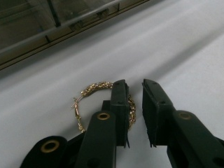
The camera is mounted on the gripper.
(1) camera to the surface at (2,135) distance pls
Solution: I'd say 10.4 centimetres.
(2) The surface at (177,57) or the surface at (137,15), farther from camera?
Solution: The surface at (137,15) is more distant.
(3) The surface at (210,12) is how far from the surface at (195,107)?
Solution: roughly 11.3 centimetres
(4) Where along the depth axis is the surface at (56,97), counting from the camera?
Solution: Roughly 11.5 centimetres from the viewpoint.
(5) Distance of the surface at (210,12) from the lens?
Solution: About 15.8 centimetres.
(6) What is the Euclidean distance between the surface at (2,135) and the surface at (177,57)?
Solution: They're about 14.7 centimetres apart.
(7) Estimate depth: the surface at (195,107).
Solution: The depth is 11.4 centimetres.
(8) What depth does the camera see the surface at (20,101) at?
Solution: Roughly 11.4 centimetres from the viewpoint.
